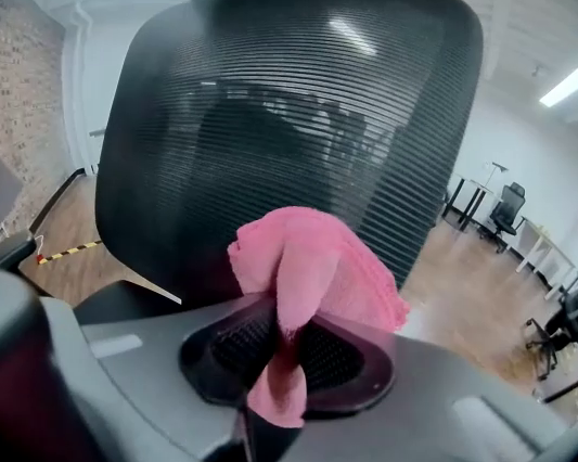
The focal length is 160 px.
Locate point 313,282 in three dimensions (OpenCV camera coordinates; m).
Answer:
(0.014, 0.030, 0.093)

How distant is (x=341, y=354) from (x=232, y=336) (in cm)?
4.8

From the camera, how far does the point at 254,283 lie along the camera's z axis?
0.344 feet

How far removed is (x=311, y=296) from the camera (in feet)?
0.301

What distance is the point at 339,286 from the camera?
97 mm

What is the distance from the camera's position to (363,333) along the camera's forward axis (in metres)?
0.065

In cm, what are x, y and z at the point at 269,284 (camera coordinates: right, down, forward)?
(-1.2, 3.4, 10.3)

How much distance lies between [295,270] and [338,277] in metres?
0.027

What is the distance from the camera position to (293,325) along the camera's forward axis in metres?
0.093

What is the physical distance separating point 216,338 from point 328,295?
6.7 centimetres

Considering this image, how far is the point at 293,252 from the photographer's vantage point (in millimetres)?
96

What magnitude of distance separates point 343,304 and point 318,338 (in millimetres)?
27

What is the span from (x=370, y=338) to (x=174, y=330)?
0.253ft

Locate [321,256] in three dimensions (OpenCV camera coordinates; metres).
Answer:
(0.019, 0.015, 0.094)

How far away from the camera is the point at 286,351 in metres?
0.097

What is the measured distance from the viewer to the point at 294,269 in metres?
0.094

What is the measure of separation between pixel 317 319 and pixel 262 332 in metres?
0.032

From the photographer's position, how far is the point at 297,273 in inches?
3.68
